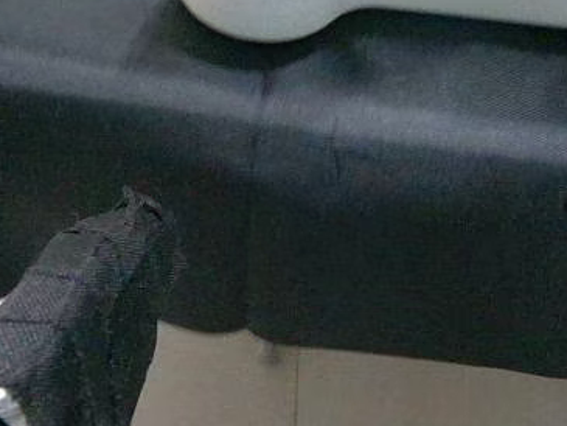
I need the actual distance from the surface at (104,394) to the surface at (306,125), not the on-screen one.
20.4 centimetres.

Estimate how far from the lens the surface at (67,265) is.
8.1 centimetres.

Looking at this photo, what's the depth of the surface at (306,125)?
27.2 centimetres.

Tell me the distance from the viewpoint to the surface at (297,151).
27.5 centimetres.

